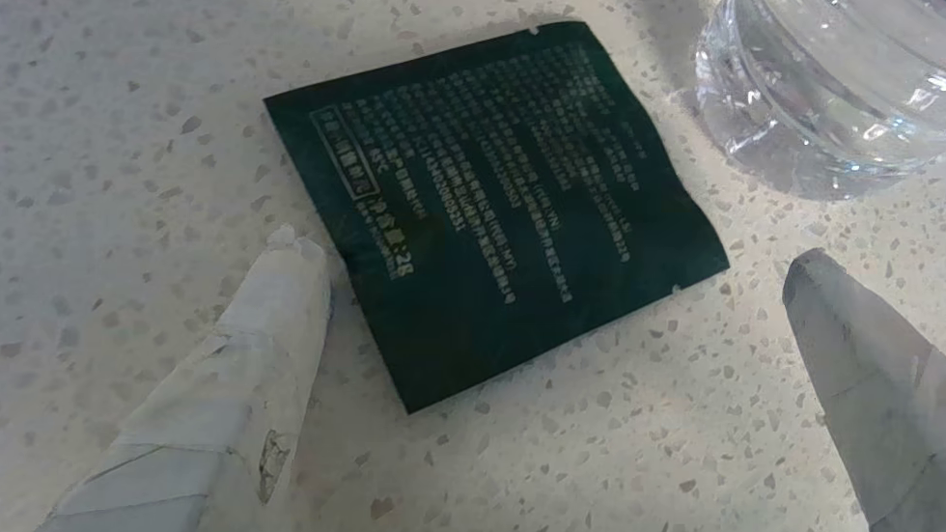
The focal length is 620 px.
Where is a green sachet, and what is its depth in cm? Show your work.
Pixel: (513, 217)
Edge pixels: (437, 53), (569, 339)
Apparent span = sqrt((569 - 437)^2 + (339 - 53)^2) = 315 px
Real span ≈ 7.5 cm
Depth = focal length * real span / apparent span = 620 * 7.5 / 315 = 14.8 cm
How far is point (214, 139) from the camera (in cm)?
13.1
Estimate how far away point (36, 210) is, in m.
0.119
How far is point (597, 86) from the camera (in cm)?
15.3
